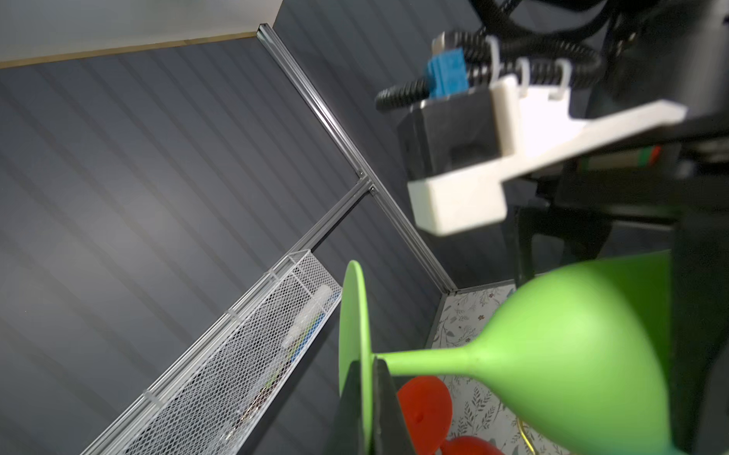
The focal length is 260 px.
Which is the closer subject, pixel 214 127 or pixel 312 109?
pixel 214 127

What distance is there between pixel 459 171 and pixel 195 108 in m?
0.64

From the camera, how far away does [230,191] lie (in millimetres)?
547

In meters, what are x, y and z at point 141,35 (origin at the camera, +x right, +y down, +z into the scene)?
(-0.433, -0.350, 0.505)

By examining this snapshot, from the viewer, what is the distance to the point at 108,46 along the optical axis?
0.48 meters

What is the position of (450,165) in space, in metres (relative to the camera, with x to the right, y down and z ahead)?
(0.029, -0.019, 0.087)

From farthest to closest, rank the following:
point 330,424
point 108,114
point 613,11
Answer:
1. point 330,424
2. point 108,114
3. point 613,11

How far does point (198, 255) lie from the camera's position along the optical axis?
1.559 feet

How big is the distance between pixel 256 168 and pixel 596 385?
2.085ft

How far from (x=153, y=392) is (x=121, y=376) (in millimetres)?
50

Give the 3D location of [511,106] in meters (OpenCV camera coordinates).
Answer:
(0.050, -0.038, 0.087)

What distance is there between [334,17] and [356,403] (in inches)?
30.29

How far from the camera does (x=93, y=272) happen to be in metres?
0.38

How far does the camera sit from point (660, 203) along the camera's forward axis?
3.36 inches

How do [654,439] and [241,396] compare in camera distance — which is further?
[241,396]

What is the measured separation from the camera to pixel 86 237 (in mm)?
388

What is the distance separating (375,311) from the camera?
27.84 inches

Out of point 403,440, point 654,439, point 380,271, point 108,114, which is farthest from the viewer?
point 380,271

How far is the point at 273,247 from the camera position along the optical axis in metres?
0.57

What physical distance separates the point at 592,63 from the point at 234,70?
743mm

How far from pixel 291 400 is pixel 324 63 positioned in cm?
76.2

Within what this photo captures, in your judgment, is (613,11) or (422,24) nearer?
(613,11)

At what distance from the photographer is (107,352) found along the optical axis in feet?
1.21
